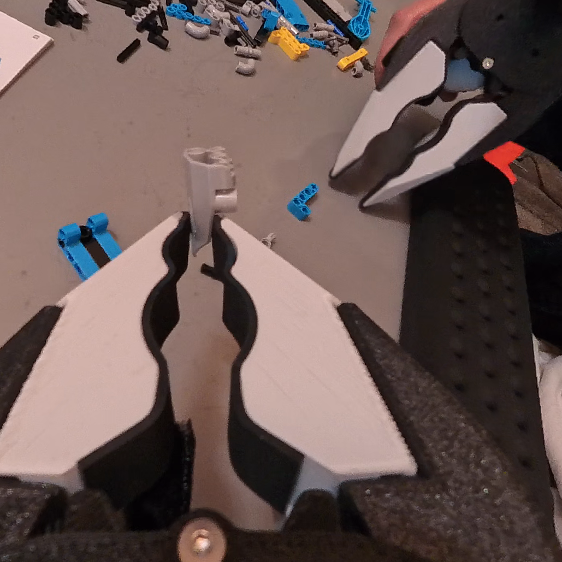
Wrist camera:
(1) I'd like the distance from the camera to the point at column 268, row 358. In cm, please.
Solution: 8.3 cm.
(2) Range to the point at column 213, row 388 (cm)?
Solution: 21.8 cm.
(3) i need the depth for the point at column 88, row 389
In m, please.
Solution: 0.072 m.
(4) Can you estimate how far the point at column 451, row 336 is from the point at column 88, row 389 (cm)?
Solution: 26.0 cm.
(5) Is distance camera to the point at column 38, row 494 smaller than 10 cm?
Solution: Yes.
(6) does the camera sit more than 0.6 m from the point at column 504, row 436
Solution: No.
